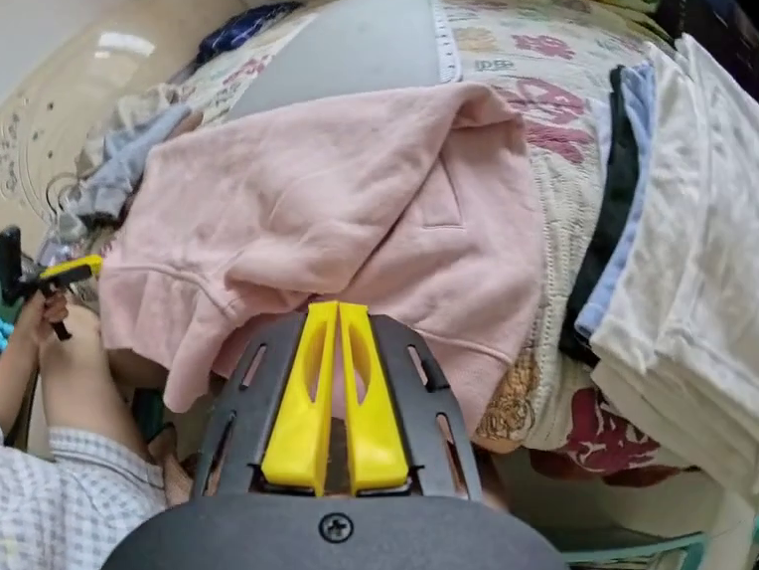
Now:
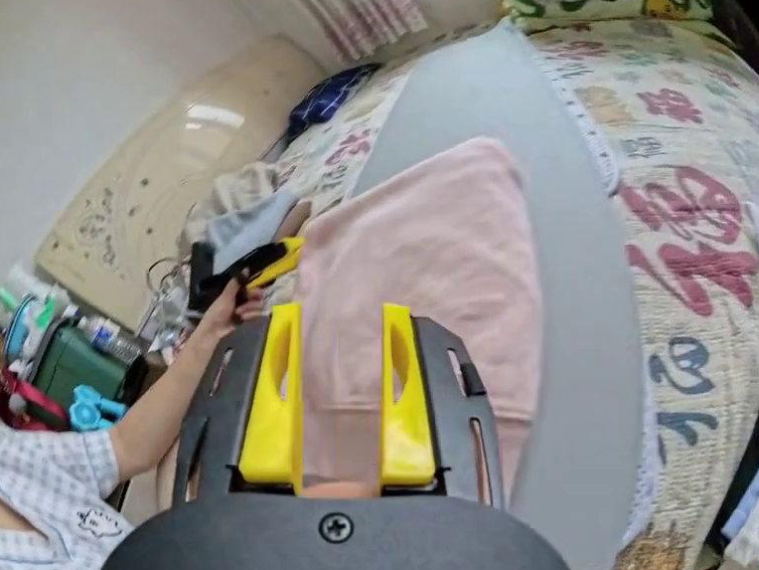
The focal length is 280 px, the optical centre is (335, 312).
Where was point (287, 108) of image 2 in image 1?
[199, 37]
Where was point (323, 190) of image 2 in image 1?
[216, 104]
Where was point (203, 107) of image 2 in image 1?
[116, 35]
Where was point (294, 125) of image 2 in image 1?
[203, 53]
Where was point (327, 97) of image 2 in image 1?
[240, 28]
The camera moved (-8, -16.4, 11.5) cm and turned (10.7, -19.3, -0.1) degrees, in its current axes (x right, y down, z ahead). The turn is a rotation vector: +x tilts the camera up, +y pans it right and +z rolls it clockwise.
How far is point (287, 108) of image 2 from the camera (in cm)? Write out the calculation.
Match in image 1: (199, 37)
Lens distortion: too large to triangulate
Depth ≈ 180.8 cm
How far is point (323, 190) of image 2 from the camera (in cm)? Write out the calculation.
Match in image 1: (216, 104)
Lens distortion: too large to triangulate
Depth ≈ 89.5 cm
